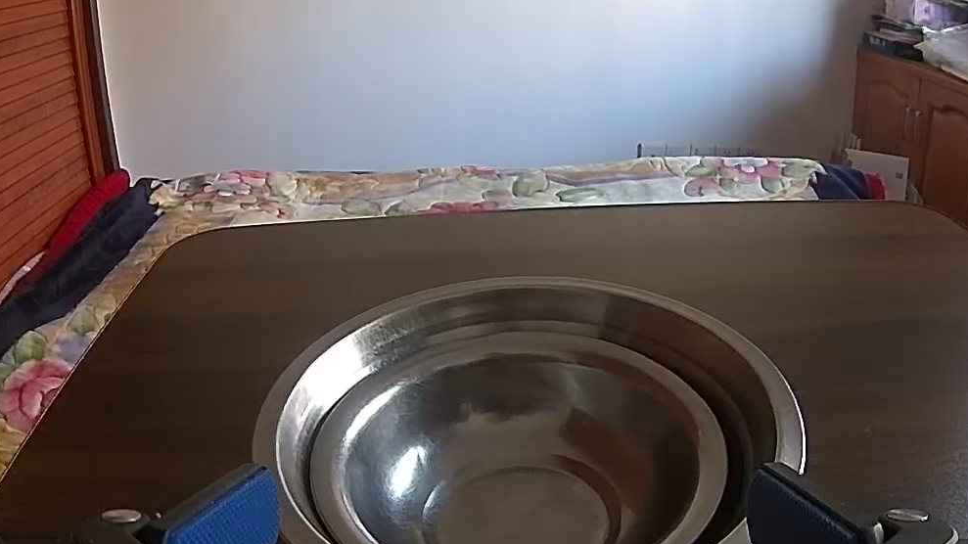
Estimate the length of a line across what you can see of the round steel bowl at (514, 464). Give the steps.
Actual size ≈ 13.6 cm
Edge pixels: (307, 466), (726, 466)
Size in the image = 726 − 307 = 419 px
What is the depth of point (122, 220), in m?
1.152
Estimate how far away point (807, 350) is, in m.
0.394
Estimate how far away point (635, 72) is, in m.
2.173
